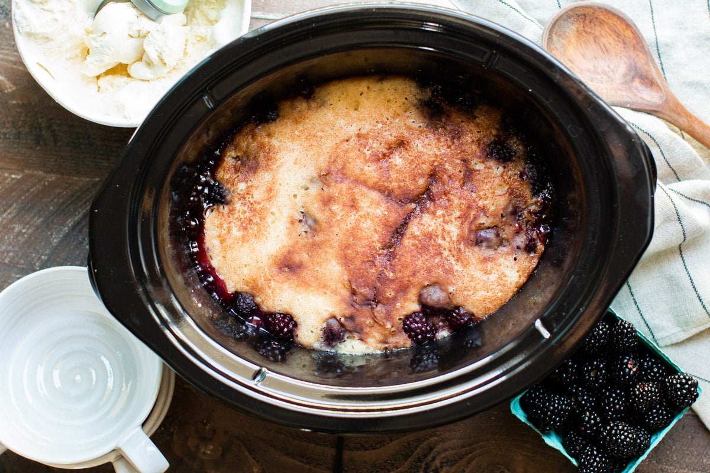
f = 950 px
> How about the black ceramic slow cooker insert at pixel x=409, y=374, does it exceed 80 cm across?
No.
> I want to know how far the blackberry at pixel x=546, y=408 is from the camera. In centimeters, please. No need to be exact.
60 cm.
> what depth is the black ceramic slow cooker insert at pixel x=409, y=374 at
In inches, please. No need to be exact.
23 in.
